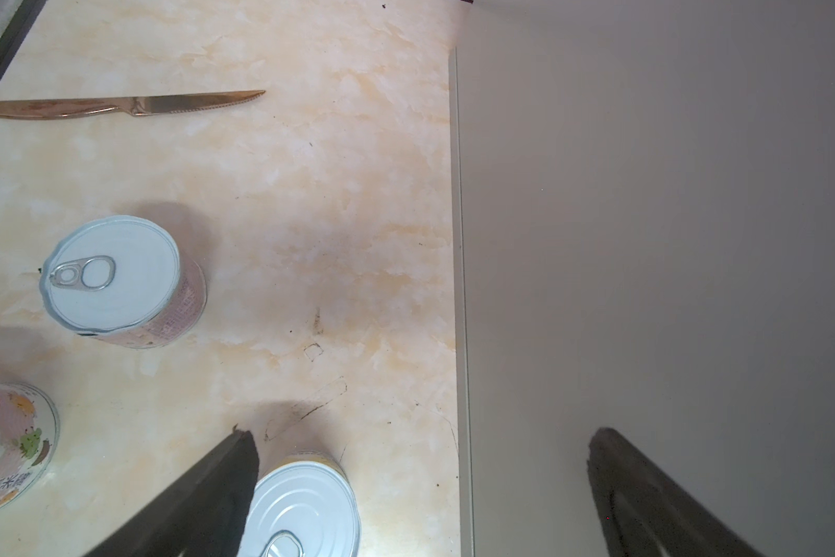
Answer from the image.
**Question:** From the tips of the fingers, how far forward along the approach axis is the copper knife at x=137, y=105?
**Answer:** 28.9 cm

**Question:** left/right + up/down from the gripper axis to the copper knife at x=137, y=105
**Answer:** left by 25.7 cm and up by 5.6 cm

